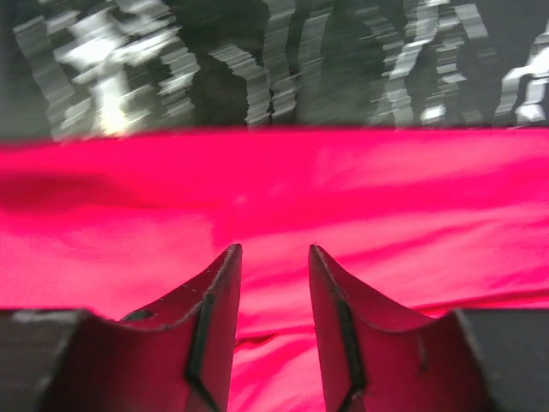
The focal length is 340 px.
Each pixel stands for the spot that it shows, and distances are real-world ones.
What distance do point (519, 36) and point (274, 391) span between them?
0.26 meters

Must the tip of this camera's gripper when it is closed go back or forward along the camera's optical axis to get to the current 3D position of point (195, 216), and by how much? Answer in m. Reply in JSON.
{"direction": "forward", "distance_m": 0.024}

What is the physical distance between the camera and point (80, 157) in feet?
0.50

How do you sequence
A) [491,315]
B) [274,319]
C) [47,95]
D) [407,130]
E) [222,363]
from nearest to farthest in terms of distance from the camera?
[491,315]
[222,363]
[47,95]
[407,130]
[274,319]

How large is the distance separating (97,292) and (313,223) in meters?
0.13

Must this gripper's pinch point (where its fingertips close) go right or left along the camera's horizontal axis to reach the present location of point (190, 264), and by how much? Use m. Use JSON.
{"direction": "left", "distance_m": 0.046}

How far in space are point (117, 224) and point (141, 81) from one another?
7.1 cm

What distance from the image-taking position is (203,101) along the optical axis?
6.29 inches

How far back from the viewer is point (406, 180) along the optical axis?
17.9 cm

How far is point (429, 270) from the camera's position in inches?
8.36

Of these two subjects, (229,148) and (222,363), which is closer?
(222,363)

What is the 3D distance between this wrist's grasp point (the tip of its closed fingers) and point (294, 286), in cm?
5.6

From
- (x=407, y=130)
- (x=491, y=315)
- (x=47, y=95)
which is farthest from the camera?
(x=407, y=130)

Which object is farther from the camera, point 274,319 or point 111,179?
point 274,319

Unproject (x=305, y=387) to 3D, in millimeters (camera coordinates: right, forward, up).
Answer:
(20, 240, -128)

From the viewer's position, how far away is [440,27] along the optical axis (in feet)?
0.53

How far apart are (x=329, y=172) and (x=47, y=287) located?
16.5 centimetres

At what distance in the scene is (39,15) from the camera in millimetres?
139

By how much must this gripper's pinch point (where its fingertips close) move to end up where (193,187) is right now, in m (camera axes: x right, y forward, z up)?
(-0.040, 0.017, 0.030)

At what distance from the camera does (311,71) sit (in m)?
0.16

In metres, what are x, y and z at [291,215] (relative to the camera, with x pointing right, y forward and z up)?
(0.007, 0.179, -0.003)

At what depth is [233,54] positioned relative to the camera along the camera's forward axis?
6.05 inches

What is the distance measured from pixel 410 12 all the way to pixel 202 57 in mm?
100

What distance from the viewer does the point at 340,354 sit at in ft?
0.25

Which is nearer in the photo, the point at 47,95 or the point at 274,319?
the point at 47,95

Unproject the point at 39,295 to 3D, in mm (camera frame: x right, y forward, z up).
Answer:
(-133, 184, -48)

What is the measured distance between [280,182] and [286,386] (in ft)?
0.51
